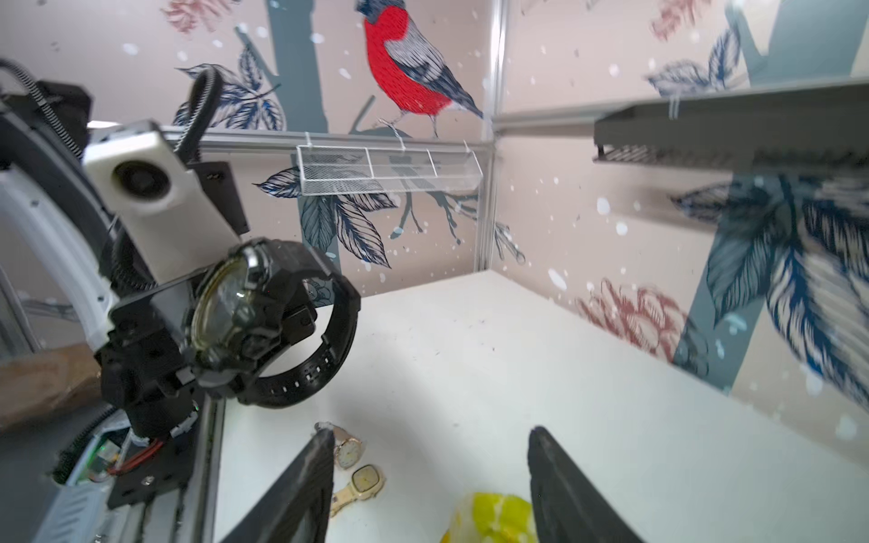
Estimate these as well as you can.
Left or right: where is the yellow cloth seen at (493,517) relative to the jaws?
Right.
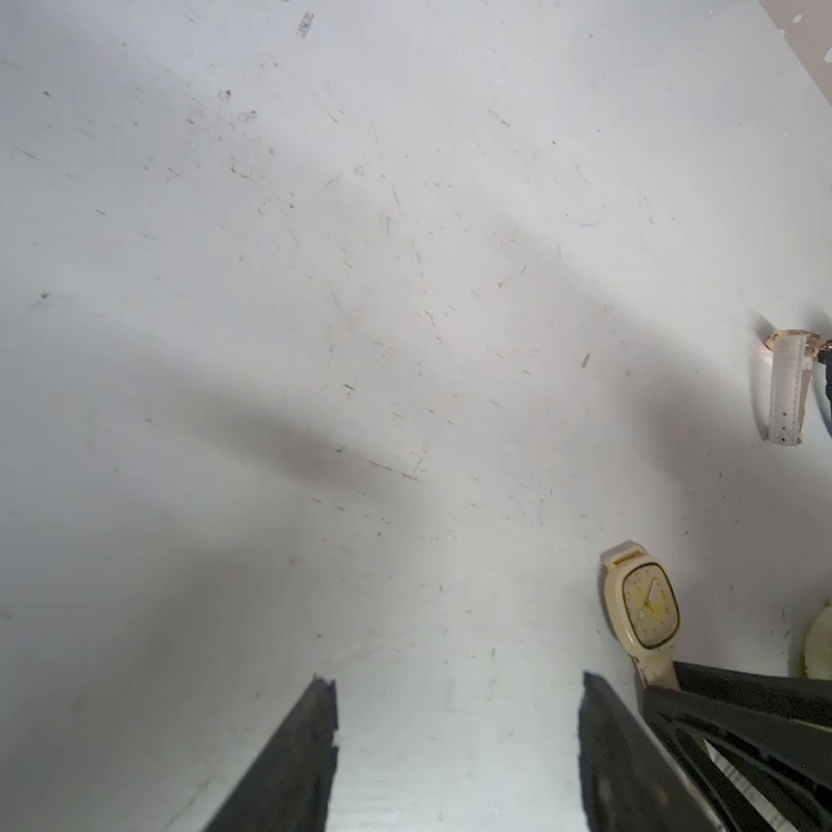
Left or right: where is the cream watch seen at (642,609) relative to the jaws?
Right.
